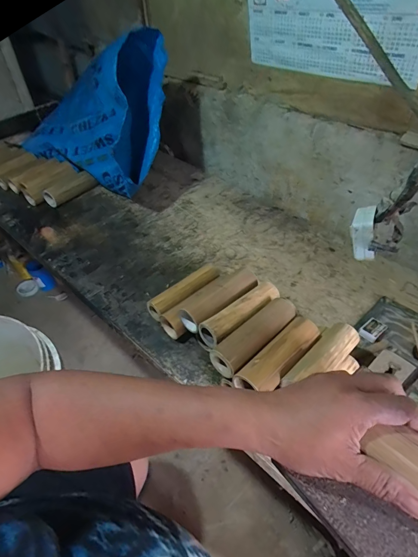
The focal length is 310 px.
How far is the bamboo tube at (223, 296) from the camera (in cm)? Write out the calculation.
Edges: (184, 325), (252, 271)
Physical size ≈ 18.1 cm
Size in pixels = √((252 - 184)² + (325 - 271)²) = 87 px
Depth = focal length · physical size / size in pixels = 310 · 18.1 / 87 = 64.5 cm
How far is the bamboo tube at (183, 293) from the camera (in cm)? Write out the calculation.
Edges: (149, 314), (213, 266)
Physical size ≈ 18.4 cm
Size in pixels = √((213 - 149)² + (314 - 266)²) = 80 px
Depth = focal length · physical size / size in pixels = 310 · 18.4 / 80 = 71.3 cm
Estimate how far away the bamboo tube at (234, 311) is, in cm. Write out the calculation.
Edges: (202, 340), (273, 284)
Physical size ≈ 17.8 cm
Size in pixels = √((273 - 202)² + (340 - 284)²) = 90 px
Depth = focal length · physical size / size in pixels = 310 · 17.8 / 90 = 61.3 cm
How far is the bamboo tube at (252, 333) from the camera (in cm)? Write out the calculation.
Edges: (216, 370), (289, 300)
Physical size ≈ 18.4 cm
Size in pixels = √((289 - 216)² + (370 - 300)²) = 101 px
Depth = focal length · physical size / size in pixels = 310 · 18.4 / 101 = 56.5 cm
